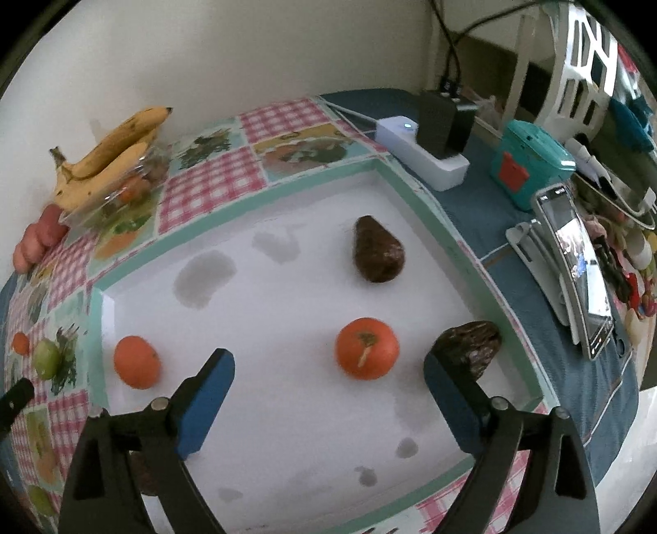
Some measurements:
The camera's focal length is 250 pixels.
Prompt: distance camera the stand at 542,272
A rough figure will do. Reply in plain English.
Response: That's 17cm.

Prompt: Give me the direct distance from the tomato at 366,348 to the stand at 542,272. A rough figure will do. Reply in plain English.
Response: About 19cm apart.

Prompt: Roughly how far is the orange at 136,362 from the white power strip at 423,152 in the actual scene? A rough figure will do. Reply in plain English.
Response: I'd say 30cm.

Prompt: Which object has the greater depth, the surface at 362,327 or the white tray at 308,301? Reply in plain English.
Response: The white tray at 308,301 is further away.

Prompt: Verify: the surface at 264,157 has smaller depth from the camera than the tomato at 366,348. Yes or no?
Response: no

